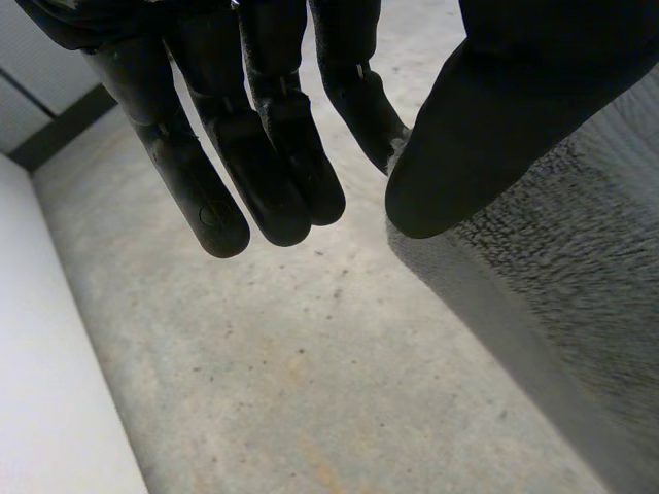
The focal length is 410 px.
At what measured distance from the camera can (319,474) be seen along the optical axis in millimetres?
523

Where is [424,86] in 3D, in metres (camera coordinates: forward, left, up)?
(0.829, -0.194, 0.337)

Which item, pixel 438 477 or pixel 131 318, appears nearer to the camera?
pixel 438 477

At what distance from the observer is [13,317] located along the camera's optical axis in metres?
0.673

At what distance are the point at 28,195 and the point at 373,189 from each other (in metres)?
0.921

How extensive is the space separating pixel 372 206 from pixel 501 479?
1.451 feet

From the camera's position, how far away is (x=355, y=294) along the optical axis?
63.6cm

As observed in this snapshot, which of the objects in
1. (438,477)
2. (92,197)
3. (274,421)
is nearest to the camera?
(438,477)

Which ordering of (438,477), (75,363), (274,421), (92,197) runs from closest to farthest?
(438,477) < (274,421) < (75,363) < (92,197)

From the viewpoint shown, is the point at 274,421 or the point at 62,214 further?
the point at 62,214

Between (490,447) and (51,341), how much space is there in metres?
0.706

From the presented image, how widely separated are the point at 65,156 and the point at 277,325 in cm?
93.2

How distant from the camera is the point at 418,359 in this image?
554 millimetres

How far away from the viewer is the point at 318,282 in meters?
0.670

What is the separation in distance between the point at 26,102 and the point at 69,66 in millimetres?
149

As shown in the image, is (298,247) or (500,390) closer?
(500,390)

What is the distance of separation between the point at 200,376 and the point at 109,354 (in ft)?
0.691

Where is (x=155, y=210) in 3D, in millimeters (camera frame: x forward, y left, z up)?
(902, 391, 90)

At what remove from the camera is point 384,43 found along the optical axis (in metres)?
0.943

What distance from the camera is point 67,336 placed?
2.382 feet

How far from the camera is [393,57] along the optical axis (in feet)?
2.975

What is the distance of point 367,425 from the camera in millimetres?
535

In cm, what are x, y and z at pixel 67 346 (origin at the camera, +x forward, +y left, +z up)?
(70.5, 46.3, -16.9)
